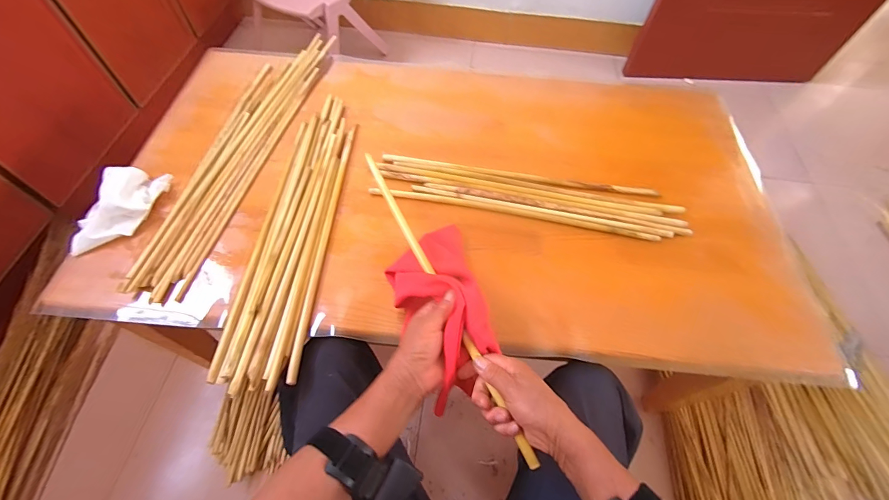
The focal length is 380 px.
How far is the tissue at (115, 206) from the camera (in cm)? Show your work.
Edge pixels: (122, 166), (77, 256)
Actual size ≈ 15.4 cm
Apparent size = √((122 − 77)² + (256 − 166)²) = 101 px
Depth = focal length × actual size / apparent size = 380 × 15.4 / 101 = 57.9 cm
